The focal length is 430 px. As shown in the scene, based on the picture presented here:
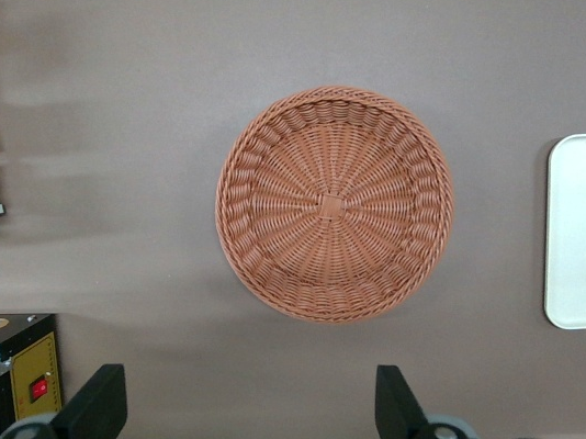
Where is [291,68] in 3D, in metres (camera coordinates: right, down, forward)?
(-0.002, -0.199, 0.568)

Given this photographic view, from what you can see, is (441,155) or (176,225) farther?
(176,225)

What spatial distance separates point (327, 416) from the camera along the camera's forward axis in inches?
24.16

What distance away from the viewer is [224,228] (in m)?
0.536

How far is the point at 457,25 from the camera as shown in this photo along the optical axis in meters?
0.561

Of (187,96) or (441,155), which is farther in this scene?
(187,96)

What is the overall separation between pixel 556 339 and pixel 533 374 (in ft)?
0.197

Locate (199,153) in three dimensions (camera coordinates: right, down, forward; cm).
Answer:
(-12.8, -9.0, 58.0)

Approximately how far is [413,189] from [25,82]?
1.767ft

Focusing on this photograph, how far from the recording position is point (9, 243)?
59.4 centimetres

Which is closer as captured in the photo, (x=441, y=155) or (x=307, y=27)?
(x=441, y=155)

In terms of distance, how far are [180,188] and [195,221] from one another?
5.0 centimetres

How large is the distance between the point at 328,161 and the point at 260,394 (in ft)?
1.141

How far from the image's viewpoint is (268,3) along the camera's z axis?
1.841ft

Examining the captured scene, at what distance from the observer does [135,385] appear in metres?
0.612

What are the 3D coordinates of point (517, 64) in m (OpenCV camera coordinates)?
(0.293, -0.202, 0.565)

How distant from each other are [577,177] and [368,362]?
0.380 metres

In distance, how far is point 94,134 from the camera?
0.579 m

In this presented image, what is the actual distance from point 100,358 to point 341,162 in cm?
44.5

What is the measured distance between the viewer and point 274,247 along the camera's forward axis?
578 millimetres

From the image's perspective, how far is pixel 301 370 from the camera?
1.992 ft
